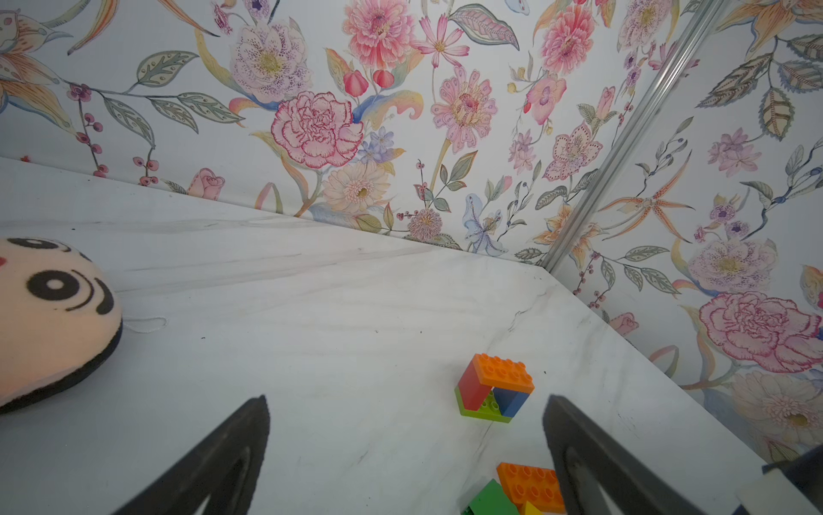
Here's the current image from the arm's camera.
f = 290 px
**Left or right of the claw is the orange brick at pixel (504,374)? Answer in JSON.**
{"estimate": "right"}

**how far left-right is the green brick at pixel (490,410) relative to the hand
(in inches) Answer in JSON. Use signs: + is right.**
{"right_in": 3.7}

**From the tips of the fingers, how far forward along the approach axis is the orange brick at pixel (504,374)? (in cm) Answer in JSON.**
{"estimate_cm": 15.6}

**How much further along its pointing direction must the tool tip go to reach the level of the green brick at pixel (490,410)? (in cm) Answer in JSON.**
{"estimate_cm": 15.2}

